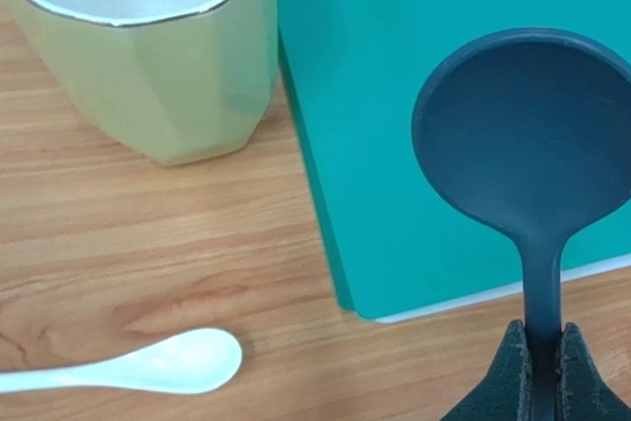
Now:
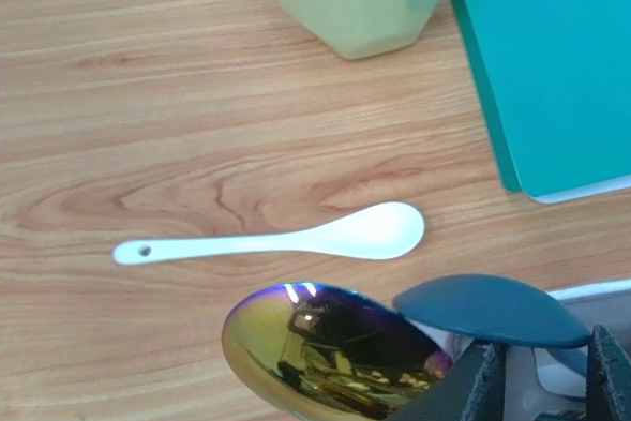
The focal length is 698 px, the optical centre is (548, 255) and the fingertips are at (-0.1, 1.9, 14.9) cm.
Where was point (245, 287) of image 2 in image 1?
out of view
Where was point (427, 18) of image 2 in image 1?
[258, 121]
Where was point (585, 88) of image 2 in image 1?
[428, 200]
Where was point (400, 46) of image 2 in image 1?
[226, 152]
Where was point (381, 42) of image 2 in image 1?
[200, 150]
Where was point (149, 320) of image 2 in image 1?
out of view
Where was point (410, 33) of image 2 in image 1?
[235, 140]
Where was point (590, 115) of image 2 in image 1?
[433, 229]
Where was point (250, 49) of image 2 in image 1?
[48, 152]
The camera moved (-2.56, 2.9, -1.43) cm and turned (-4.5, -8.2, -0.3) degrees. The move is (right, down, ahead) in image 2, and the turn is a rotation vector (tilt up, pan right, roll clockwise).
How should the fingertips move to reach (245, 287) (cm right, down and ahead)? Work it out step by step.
Same point in image 1: out of view, so can't triangulate
Estimated depth: about 29.4 cm
Right of the camera = (x - centre x) * depth / focal length = (245 - 548) * 29.4 / 698 = -12.8 cm
Down from the camera = (y - centre y) * depth / focal length = (287 - 255) * 29.4 / 698 = 1.3 cm
From the fingertips = (right, down, depth) - fingertips = (-12.8, 1.3, 29.4) - (-0.1, 1.9, 14.9) = (-12.7, -0.6, 14.5) cm
Between the fingers? no
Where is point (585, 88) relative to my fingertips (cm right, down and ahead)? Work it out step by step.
Same point in image 1: (428, 200)
Lens distortion: small
Corrected for the turn = (428, 200) rotated by (4.5, 8.2, 0.3) degrees = (529, 145)
Disparity in y = 145 - 88 = 57 px
Pixels from centre = 145 - 255 = -110 px
Depth = (focal length * move down - pixels from centre * move ahead) / disparity = (698 * 2.9 - (-110) * (-1.43)) / 57 = (2024.2 - 157.3) / 57 = 1866.9 / 57 = 32.8 cm
Right of the camera = (x - centre x) * depth / focal length = (585 - 548) * 32.8 / 698 = 1.7 cm
Down from the camera = (y - centre y) * depth / focal length = (88 - 255) * 32.8 / 698 = -7.8 cm
From the fingertips = (right, down, depth) - fingertips = (1.7, -7.8, 32.8) - (-0.1, 1.9, 14.9) = (1.8, -9.7, 17.9) cm
Between the fingers? no
